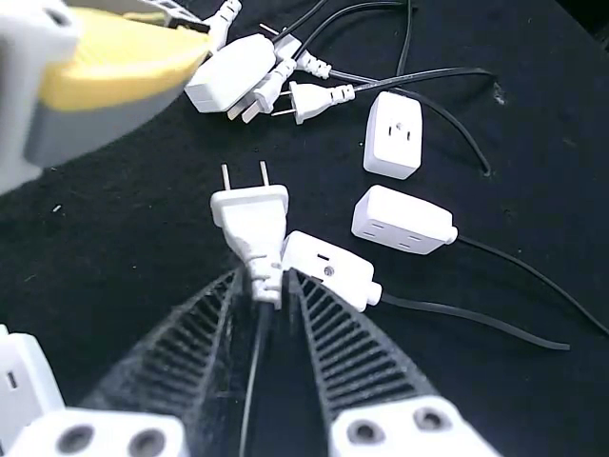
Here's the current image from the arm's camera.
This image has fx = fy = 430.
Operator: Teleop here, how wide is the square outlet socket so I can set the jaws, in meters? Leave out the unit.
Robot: 0.032
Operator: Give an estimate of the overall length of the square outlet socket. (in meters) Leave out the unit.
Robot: 0.051
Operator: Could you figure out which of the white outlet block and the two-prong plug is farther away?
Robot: white outlet block
